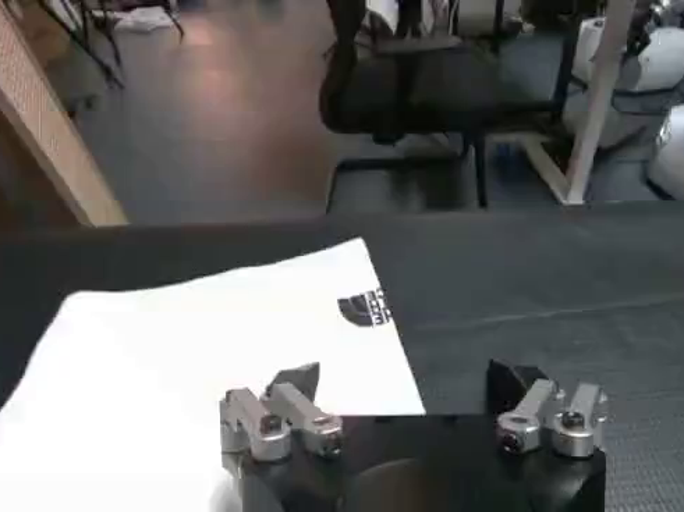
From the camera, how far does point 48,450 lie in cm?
21.7

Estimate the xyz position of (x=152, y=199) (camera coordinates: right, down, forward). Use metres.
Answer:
(-0.799, -0.239, 2.012)

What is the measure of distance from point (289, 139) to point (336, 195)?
55.2cm

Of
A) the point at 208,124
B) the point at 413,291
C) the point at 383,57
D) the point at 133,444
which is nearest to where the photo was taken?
the point at 133,444

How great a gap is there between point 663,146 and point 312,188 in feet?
4.352

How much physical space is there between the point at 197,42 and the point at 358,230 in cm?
378.3

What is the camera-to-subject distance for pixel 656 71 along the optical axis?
2103 millimetres

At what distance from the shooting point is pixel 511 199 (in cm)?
171.6

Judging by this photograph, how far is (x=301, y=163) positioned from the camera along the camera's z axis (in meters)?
2.125

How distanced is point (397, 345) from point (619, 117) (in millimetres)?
2291

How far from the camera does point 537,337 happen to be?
22.6 cm

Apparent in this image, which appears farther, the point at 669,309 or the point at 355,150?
the point at 355,150

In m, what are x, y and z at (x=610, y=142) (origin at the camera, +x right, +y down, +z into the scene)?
(1.126, -0.476, 1.801)

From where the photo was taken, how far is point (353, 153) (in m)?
2.156

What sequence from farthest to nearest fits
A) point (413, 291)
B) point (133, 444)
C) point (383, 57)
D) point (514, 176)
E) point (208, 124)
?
point (208, 124) → point (514, 176) → point (383, 57) → point (413, 291) → point (133, 444)

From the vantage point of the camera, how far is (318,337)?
0.245 m

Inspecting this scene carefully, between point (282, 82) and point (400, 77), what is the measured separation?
1.829 m

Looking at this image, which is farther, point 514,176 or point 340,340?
point 514,176

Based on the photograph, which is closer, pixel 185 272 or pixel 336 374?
pixel 336 374

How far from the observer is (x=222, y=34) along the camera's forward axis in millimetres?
3674

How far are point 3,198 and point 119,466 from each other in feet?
3.191

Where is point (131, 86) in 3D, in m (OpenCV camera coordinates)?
(-1.297, -1.050, 2.952)

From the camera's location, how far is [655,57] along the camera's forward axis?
6.779 ft
